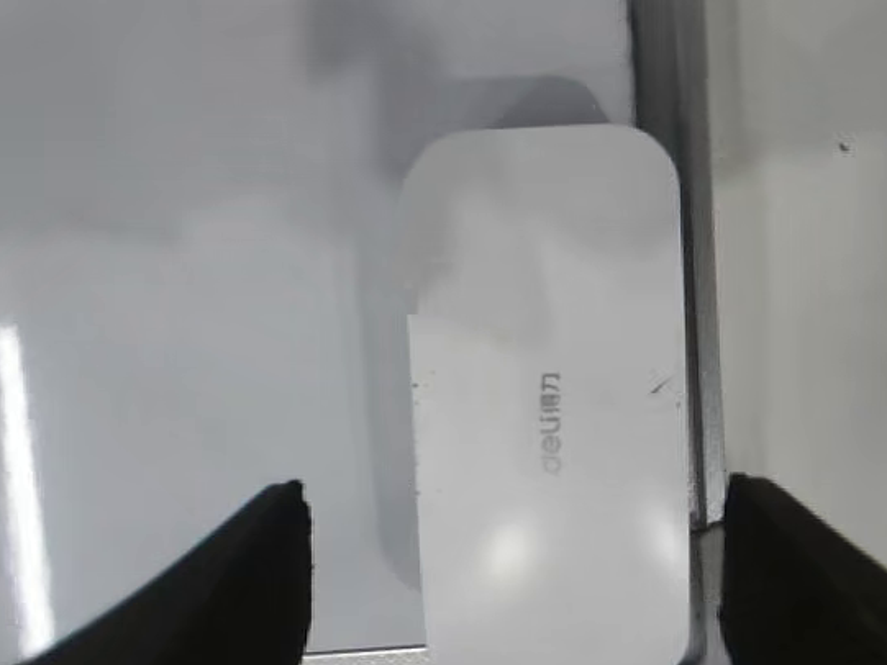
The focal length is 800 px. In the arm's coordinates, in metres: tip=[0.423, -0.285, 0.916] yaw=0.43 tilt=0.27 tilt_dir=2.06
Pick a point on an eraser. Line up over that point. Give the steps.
Eraser: at (548, 411)
Going straight down, the gripper lands at: (511, 439)
Error right in the image ≈ 0.008 m
Error up in the image ≈ 0.006 m
Image right, in the arm's axes = (cos(yaw), sin(yaw)) = (cos(0.43), sin(0.43)) = (0.909, 0.417)
Image up, in the arm's axes = (-sin(yaw), cos(yaw)) = (-0.417, 0.909)
Move = error right × image right + error up × image up = 0.008 × (0.909, 0.417) + 0.006 × (-0.417, 0.909) = (0.005, 0.009) m
Goal = tip + move = (0.423, -0.285) + (0.005, 0.009) = (0.428, -0.276) m
Length of the move = √(0.005² + 0.009²) = 0.010 m
Lined up before moving (within 0.02 m)? 0.010 < 0.02, so yes
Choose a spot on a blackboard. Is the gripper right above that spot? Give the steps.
Blackboard: at (191, 328)
Going straight down, the gripper lands at: (511, 439)
Error right in the image ≈ -0.083 m
Error up in the image ≈ 0.020 m
Image right, in the arm's axes = (cos(yaw), sin(yaw)) = (cos(0.43), sin(0.43)) = (0.909, 0.417)
Image up, in the arm's axes = (-sin(yaw), cos(yaw)) = (-0.417, 0.909)
Move = error right × image right + error up × image up = -0.083 × (0.909, 0.417) + 0.020 × (-0.417, 0.909) = (-0.084, -0.016) m
Goal = tip + move = (0.423, -0.285) + (-0.084, -0.016) = (0.339, -0.301) m
Length of the move = √((-0.084)² + (-0.016)²) = 0.086 m
Lined up (within 0.02 m)? 0.086 ≥ 0.02, so no
